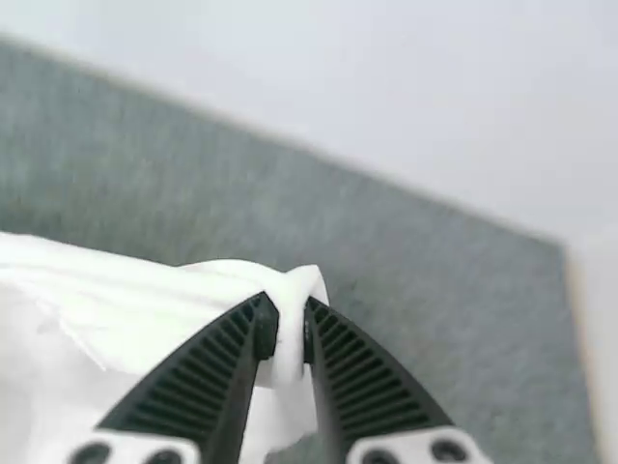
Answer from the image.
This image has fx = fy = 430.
The distance between the lens and the spot at pixel [347, 252] is 471 mm.
The spot at pixel [188, 130] has a depth from the camera of 465 mm.
The camera's distance to the spot at pixel [312, 112] comes out to 459 mm.
Looking at the spot at pixel [261, 329] and the pale wall at [386, 78], the one further back is the pale wall at [386, 78].
The spot at pixel [438, 366] appears at a camera distance of 450 mm.
